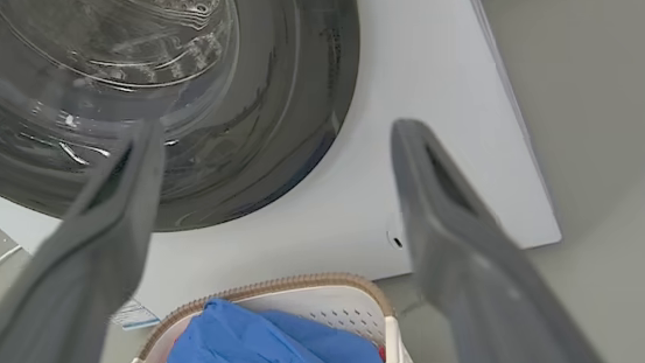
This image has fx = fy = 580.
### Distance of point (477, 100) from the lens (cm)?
That's 51.6 centimeters.

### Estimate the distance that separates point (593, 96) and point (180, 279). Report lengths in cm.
Close to 60.3 centimeters.

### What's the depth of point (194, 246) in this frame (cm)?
I'd estimate 69.7 centimeters.

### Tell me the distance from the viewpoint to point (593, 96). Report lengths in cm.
The depth is 80.9 centimeters.

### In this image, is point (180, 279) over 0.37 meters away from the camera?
yes

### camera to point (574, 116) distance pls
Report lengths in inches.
Depth: 31.5 inches.

